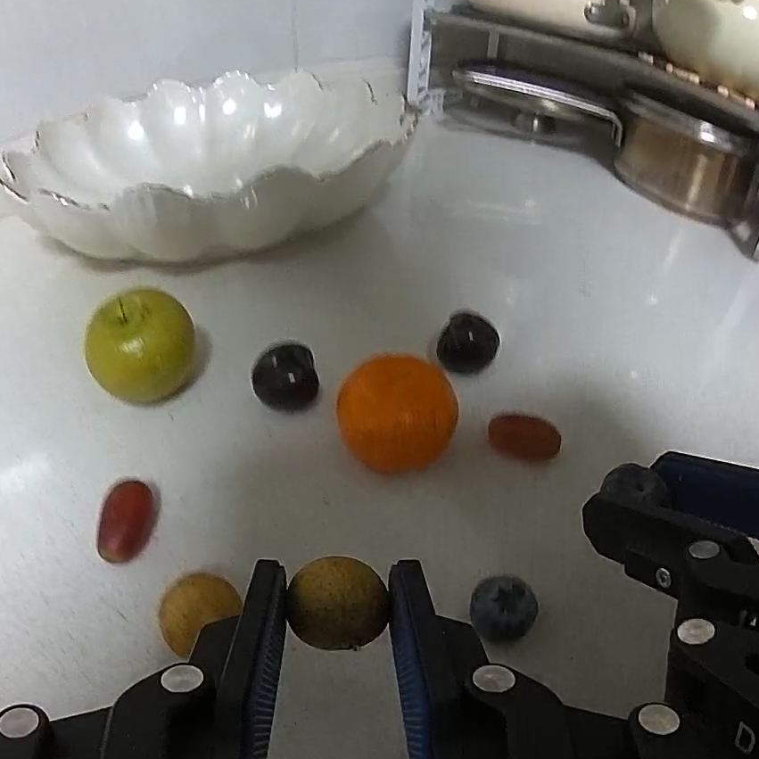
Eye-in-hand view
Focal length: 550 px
**To approach the round green apple from the side facing the round orange near x=397, y=413, do I come in from the right or left, in the camera view?**
right

**Along the image's horizontal, which way should someone push the round green apple to move it toward the round orange near x=397, y=413, left or right?**
right

**Would the brownish round longan lead if the brownish round longan and the round orange near x=397, y=413 got reeled in toward the camera together?**
yes

**If a radar at the camera scanned the scene, which of the brownish round longan or the round green apple would give the longer echo delay?**
the round green apple

**To set a sponge in the same half of the image as the part of the white scalloped ceramic bowl near x=210, y=170, should the robot put it in the right or left half?**
left

**If the image is split into two equal columns numbered 0 and 1 from the right, which holds the white scalloped ceramic bowl near x=210, y=170, column 1 or column 0?**
column 1

